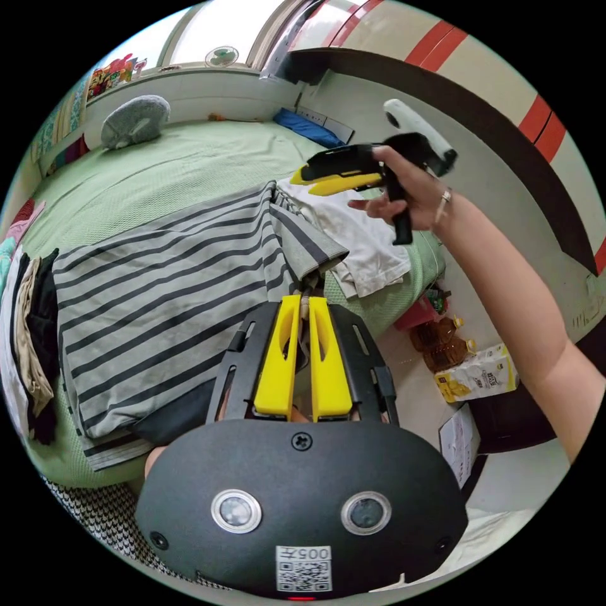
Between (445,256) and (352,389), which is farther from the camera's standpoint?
(445,256)

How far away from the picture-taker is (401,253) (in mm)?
447

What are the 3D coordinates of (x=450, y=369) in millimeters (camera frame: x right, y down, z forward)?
(966, 414, 894)

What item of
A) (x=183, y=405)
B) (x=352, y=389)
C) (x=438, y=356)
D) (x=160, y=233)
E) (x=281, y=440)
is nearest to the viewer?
(x=281, y=440)

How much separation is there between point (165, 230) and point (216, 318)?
214mm

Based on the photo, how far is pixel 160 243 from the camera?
9.46 inches

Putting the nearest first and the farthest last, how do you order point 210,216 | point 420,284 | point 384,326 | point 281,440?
point 281,440
point 210,216
point 384,326
point 420,284

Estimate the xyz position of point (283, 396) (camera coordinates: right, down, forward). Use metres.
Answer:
(-0.009, 0.036, 0.066)

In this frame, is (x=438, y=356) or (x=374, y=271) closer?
(x=374, y=271)

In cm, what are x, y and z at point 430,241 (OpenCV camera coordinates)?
(56.6, -29.5, 64.9)

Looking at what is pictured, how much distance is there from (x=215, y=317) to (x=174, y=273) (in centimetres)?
10.7

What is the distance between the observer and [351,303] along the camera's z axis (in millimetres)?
333

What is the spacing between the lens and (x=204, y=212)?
30.5 cm

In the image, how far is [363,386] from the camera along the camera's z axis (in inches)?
2.73

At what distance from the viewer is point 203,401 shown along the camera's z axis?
0.19 m

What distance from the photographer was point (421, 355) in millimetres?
1047

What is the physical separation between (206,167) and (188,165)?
0.250ft

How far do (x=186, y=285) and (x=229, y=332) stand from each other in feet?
0.33

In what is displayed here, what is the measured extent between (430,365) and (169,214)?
1501 millimetres

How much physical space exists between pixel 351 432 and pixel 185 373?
230 mm

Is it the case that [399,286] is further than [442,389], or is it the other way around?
[442,389]

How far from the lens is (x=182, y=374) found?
19.0 cm

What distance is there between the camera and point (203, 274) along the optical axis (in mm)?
254
